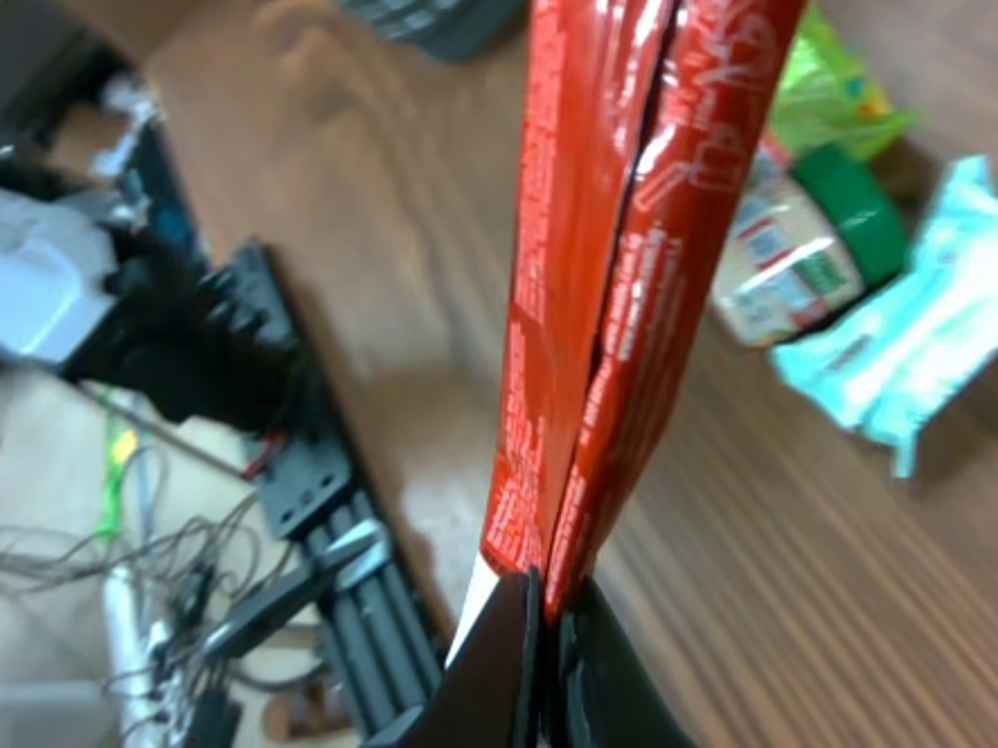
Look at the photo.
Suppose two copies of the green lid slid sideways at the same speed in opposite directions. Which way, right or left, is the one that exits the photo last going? Left
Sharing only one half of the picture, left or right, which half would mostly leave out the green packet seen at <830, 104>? Left
